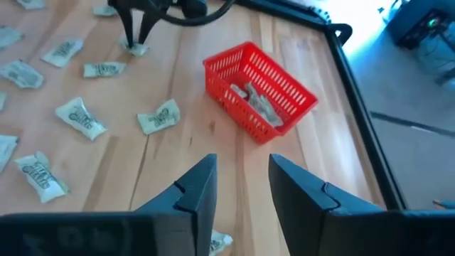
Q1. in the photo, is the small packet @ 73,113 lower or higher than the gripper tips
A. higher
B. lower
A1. A

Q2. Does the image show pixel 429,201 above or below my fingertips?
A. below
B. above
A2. A

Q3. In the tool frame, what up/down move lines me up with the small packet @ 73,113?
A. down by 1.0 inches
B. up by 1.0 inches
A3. A

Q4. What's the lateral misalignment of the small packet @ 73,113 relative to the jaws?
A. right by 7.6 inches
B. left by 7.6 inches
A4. B

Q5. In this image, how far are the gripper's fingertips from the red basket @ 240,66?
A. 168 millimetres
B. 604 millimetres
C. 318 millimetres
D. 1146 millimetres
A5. C

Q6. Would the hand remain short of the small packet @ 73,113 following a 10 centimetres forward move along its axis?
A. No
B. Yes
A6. B

